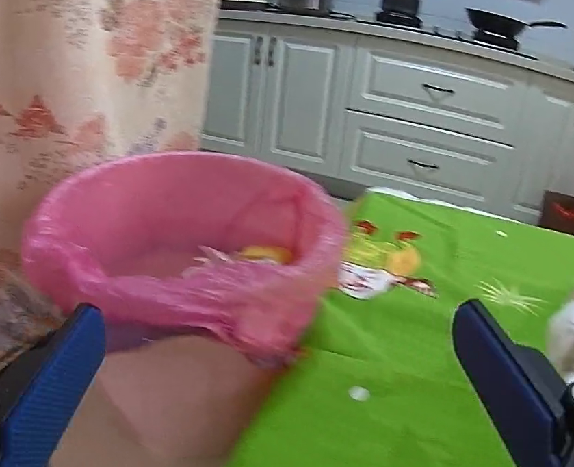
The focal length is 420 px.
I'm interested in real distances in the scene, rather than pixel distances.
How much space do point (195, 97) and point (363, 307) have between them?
17.17 inches

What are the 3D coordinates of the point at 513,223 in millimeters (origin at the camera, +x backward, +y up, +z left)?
(-507, 7, -302)

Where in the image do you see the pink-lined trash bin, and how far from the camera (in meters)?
[183,248], 0.453 meters

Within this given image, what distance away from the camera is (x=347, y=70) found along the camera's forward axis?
5.367ft

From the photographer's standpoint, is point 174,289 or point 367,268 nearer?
point 174,289

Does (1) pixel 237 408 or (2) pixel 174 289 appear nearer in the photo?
(2) pixel 174 289

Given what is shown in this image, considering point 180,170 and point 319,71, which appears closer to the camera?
point 180,170

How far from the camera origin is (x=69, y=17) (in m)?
0.315

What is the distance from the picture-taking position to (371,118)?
5.564 ft

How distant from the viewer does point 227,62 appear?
1.792 meters

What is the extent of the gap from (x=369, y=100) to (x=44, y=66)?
1.510 metres

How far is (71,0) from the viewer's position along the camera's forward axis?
309 mm

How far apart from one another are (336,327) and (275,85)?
1620mm

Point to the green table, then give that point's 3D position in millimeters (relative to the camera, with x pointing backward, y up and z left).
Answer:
[392, 430], at (-245, -127, -67)

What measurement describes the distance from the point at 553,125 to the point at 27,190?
1.759m

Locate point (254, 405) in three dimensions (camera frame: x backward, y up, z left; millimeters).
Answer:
(-292, -127, 23)

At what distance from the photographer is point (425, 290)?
1.235 feet

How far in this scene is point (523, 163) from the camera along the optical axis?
5.073 ft

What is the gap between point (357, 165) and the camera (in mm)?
1817
